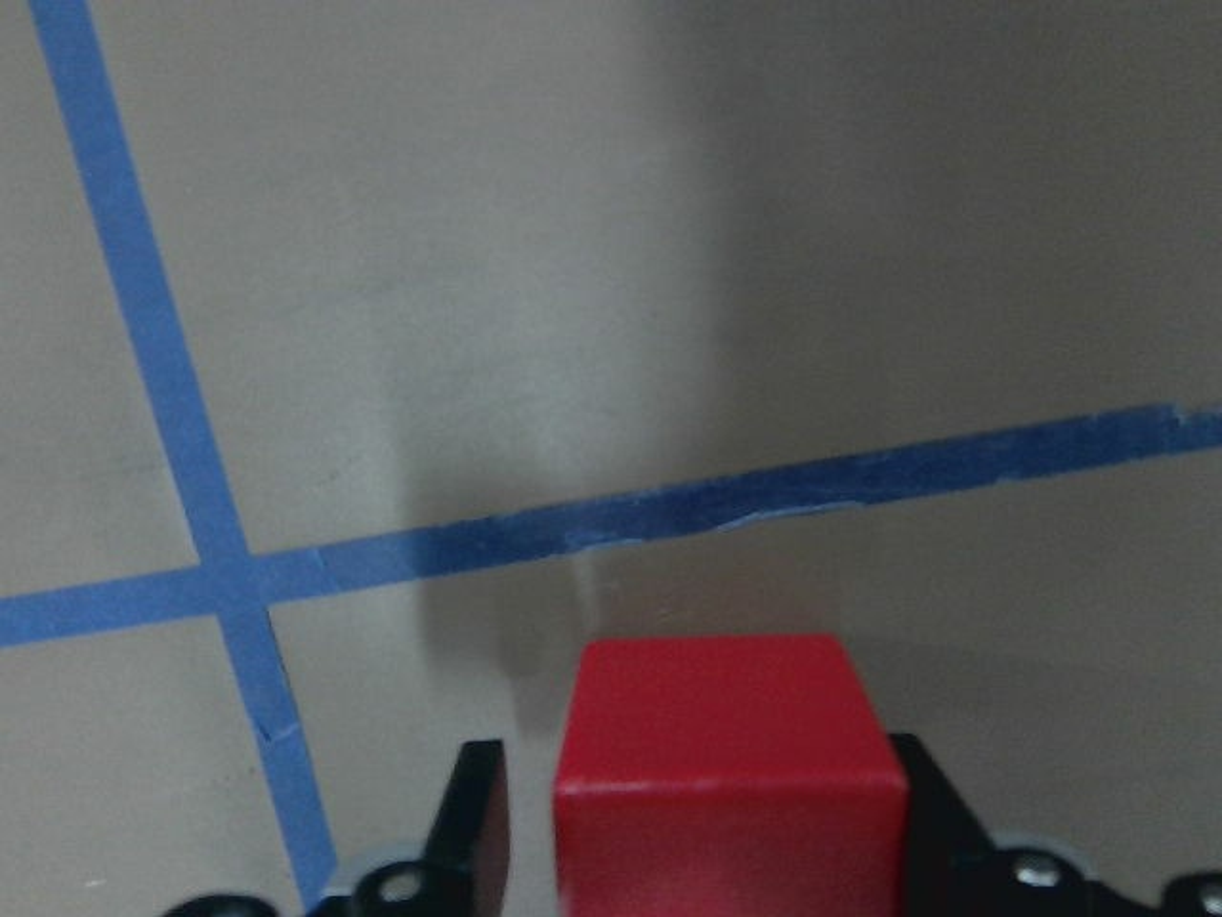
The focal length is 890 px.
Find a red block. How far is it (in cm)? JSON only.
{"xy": [732, 784], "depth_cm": 12.1}
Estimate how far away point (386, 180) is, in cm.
15.1
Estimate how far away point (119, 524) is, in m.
0.166
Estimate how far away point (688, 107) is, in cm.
14.6
